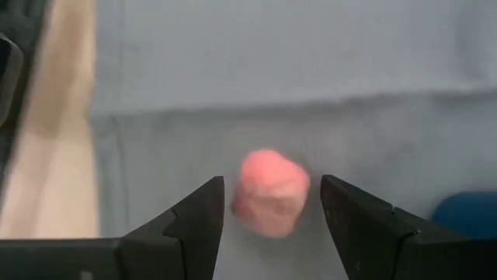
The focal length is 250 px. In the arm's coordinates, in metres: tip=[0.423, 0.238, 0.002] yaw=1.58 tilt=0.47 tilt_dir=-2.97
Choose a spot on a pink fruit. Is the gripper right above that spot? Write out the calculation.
Pink fruit: at (271, 193)
Going straight down, the gripper lands at: (273, 184)
Offset right in the picture ~ -0.001 m
Offset up in the picture ~ -0.003 m
Picture right, in the arm's axes = (cos(yaw), sin(yaw)) = (cos(1.58), sin(1.58)) = (-0.009, 1.000)
Picture up, in the arm's axes = (-sin(yaw), cos(yaw)) = (-1.000, -0.009)
Move = offset right * picture right + offset up * picture up = -0.001 * (-0.009, 1.000) + (-0.003) * (-1.000, -0.009) = (0.003, -0.001) m
Goal = tip + move = (0.423, 0.238) + (0.003, -0.001) = (0.426, 0.237) m
Length of the move = sqrt(0.003**2 + (-0.001)**2) = 0.003 m
Lined up (within 0.02 m)? 0.003 < 0.02, so yes
